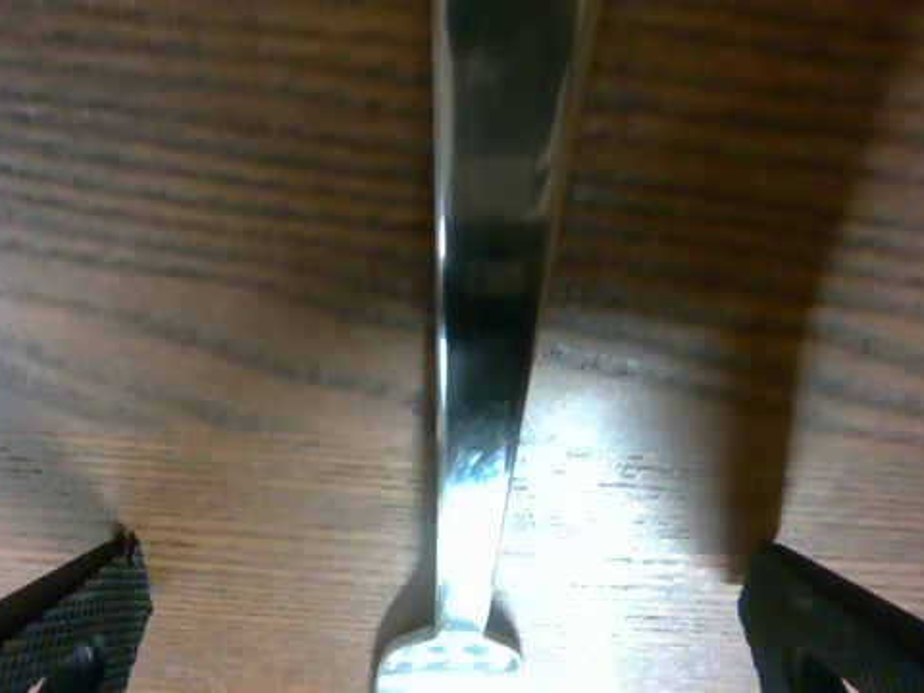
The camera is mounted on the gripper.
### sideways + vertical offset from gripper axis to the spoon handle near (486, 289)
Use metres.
Right by 0.006 m, up by 0.047 m

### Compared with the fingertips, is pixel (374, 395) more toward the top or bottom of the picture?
Top

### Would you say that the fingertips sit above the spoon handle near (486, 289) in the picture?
No

